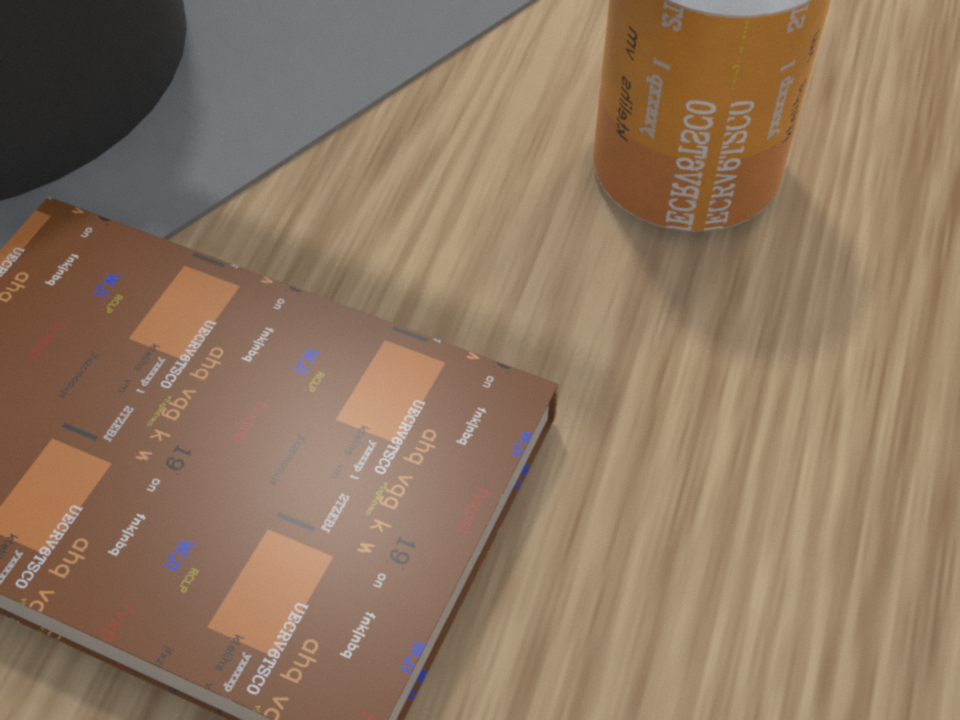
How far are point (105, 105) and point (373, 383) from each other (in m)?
0.170

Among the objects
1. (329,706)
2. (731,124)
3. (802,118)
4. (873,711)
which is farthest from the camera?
(802,118)

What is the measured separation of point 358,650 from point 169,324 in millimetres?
136

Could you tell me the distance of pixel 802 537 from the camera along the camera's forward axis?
416mm

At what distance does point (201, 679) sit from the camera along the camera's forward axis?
0.363 metres

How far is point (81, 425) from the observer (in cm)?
41.2

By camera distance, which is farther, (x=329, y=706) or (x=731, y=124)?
(x=731, y=124)

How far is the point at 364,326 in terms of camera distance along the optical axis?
436 millimetres

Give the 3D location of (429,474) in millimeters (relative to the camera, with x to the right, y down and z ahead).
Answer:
(-16, 36, 402)

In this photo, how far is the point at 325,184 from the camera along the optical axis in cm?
50.7

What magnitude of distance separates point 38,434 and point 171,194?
12.7 cm

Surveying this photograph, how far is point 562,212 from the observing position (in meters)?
0.499

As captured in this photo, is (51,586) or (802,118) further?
(802,118)

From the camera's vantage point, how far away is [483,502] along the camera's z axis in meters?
0.396

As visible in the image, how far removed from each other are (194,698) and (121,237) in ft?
0.554

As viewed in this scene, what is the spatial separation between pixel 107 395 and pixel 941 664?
274 mm

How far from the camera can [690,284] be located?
1.568ft

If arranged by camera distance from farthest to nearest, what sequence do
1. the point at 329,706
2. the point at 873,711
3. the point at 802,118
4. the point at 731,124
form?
1. the point at 802,118
2. the point at 731,124
3. the point at 873,711
4. the point at 329,706

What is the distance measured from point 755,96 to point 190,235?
0.703ft

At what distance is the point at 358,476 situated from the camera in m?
0.402

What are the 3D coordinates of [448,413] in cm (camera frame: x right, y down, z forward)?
(-1.0, 1.7, 41.5)

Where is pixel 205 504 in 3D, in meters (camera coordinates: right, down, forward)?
(-0.084, 0.044, 0.396)
